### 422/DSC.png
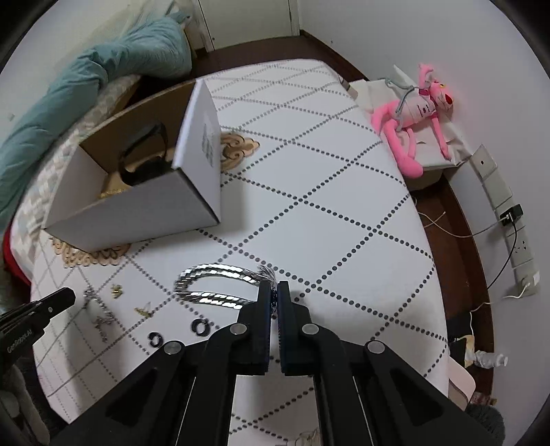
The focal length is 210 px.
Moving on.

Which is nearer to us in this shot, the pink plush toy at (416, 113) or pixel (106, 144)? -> pixel (106, 144)
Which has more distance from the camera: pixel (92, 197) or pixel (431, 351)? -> pixel (92, 197)
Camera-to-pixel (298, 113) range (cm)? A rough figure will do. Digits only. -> 21
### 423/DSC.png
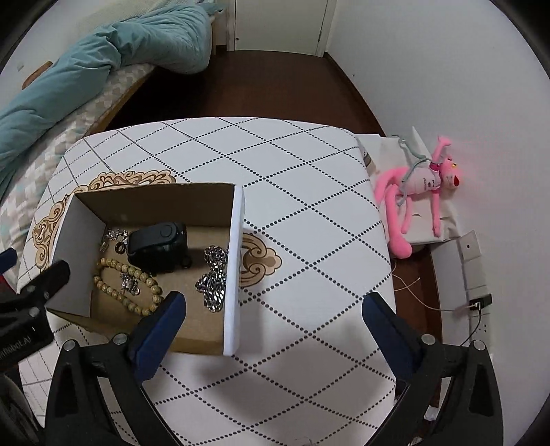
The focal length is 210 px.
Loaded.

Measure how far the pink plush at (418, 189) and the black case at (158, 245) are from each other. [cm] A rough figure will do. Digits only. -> 70
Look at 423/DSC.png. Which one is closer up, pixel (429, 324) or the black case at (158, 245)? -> black case at (158, 245)
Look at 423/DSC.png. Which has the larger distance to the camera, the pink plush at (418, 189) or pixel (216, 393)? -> pink plush at (418, 189)
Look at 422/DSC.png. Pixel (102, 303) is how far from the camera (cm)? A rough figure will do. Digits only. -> 15
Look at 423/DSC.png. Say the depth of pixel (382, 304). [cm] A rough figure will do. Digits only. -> 9
